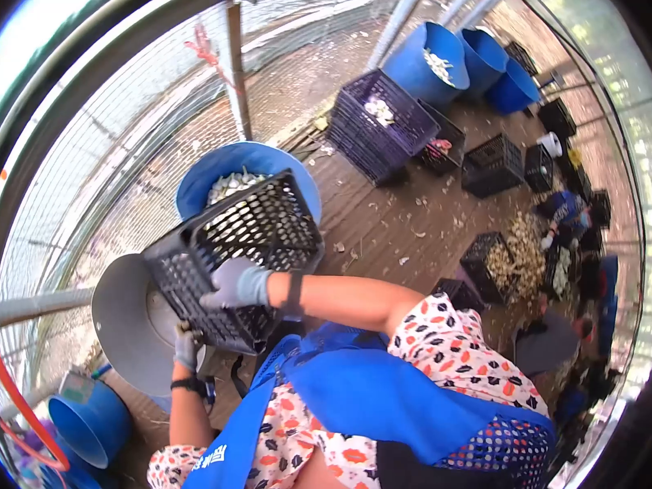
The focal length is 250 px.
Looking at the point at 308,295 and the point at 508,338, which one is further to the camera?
the point at 508,338

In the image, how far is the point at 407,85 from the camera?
1.316m

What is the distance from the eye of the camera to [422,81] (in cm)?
125.4

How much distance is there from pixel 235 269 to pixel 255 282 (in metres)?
0.046

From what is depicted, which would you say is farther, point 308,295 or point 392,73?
point 392,73

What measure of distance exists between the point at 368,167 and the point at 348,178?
0.508ft

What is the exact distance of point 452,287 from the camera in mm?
1472

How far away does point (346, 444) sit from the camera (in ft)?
0.402

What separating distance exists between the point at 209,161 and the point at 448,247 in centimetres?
159.3

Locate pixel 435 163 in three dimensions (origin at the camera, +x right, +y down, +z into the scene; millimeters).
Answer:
(770, -567, 1573)

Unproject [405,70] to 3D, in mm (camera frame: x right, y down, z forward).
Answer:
(533, -1151, 1306)

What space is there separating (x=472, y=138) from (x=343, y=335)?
2.200 m

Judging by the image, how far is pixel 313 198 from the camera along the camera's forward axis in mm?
942

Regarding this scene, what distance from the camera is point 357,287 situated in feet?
1.172

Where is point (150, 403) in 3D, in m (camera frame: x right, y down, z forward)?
(-1.235, 1.129, 1.180)

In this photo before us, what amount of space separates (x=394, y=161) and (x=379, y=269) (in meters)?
0.631

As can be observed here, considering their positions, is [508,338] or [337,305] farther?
[508,338]

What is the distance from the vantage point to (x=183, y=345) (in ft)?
1.525

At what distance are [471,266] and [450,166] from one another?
0.727 m

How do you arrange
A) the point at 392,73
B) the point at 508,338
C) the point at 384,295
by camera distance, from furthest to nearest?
1. the point at 508,338
2. the point at 392,73
3. the point at 384,295

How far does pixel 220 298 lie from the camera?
389 millimetres

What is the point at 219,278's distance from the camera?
0.396 meters

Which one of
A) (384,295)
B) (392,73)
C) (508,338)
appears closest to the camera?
(384,295)
